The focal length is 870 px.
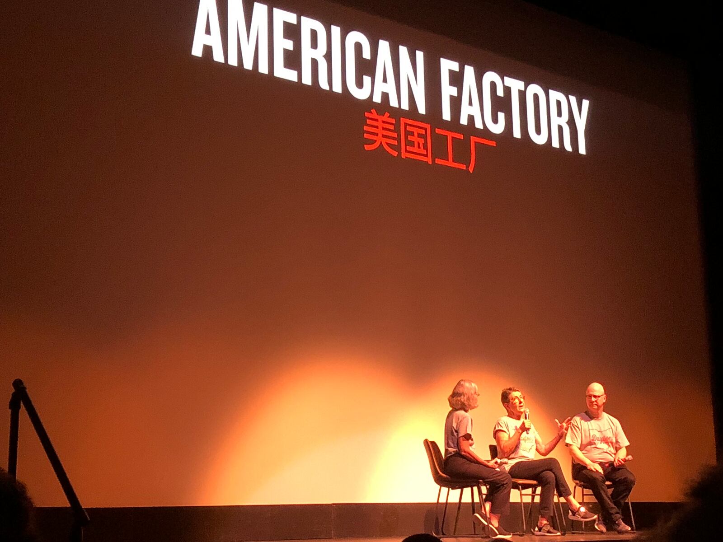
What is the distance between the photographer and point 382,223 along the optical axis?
19.5 ft

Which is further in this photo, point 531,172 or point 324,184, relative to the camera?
point 531,172

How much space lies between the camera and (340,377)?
18.4 feet

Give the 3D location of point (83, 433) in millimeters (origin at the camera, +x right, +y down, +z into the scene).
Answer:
(-1492, 873, 4688)

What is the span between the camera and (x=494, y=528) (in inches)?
206

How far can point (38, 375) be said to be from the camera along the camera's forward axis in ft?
15.0

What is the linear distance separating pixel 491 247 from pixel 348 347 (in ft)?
4.76

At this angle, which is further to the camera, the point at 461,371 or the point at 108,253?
the point at 461,371

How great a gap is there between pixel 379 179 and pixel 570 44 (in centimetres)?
248

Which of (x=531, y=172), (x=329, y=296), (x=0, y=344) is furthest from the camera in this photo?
(x=531, y=172)

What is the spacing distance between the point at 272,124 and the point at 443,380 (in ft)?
6.89

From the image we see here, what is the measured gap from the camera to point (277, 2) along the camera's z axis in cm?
566

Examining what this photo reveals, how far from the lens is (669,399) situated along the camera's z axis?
730 cm

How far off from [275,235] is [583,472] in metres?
2.57

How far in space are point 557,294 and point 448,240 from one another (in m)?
1.08

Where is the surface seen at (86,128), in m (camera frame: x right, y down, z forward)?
(-1.54, -0.80, 4.89)

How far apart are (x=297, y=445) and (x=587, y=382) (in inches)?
101

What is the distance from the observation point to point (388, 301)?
5879 millimetres

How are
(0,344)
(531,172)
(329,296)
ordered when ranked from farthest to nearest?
(531,172)
(329,296)
(0,344)

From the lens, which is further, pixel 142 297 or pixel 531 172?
pixel 531 172

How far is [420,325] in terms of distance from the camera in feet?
19.7

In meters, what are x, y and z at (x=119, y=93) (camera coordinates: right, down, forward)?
(-1.40, -1.03, 5.03)

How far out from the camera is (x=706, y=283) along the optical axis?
7.77 metres
